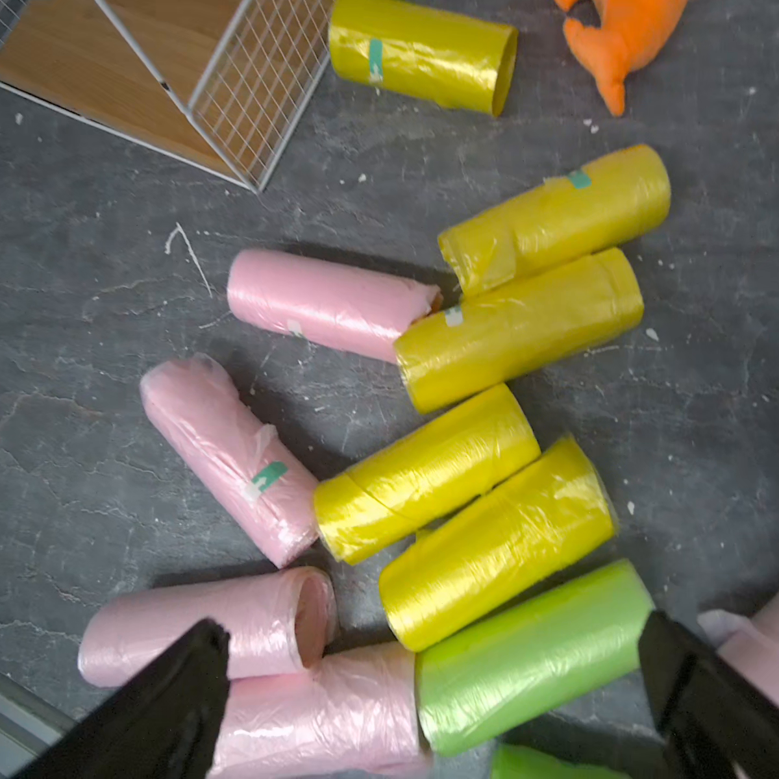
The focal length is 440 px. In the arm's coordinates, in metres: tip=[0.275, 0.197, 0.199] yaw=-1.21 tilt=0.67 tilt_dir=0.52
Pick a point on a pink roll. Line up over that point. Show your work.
Pink roll: pixel (335, 304)
Where the gripper would land: (480, 548)
Offset right in the image ≈ -0.089 m
Offset up in the image ≈ 0.133 m
Image right, in the arm's axes = (cos(yaw), sin(yaw)) = (cos(-1.21), sin(-1.21)) = (0.353, -0.936)
Image up, in the arm's axes = (-sin(yaw), cos(yaw)) = (0.936, 0.353)
Move = offset right · image right + offset up · image up = -0.089 · (0.353, -0.936) + 0.133 · (0.936, 0.353) = (0.093, 0.130) m
Goal = tip + move = (0.275, 0.197) + (0.093, 0.130) = (0.368, 0.327) m
Distance to move = √(0.093² + 0.130²) = 0.160 m
Lined up to begin with (within 0.02 m)? 0.160 ≥ 0.02, so no
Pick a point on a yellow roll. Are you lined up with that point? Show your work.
Yellow roll: pixel (448, 463)
Where the gripper would land: (480, 548)
Offset right in the image ≈ -0.019 m
Offset up in the image ≈ 0.041 m
Image right, in the arm's axes = (cos(yaw), sin(yaw)) = (cos(-1.21), sin(-1.21)) = (0.353, -0.936)
Image up, in the arm's axes = (-sin(yaw), cos(yaw)) = (0.936, 0.353)
Move = offset right · image right + offset up · image up = -0.019 · (0.353, -0.936) + 0.041 · (0.936, 0.353) = (0.032, 0.032) m
Goal = tip + move = (0.275, 0.197) + (0.032, 0.032) = (0.307, 0.229) m
Distance to move = √(0.032² + 0.032²) = 0.045 m
Lined up (within 0.02 m)? 0.045 ≥ 0.02, so no
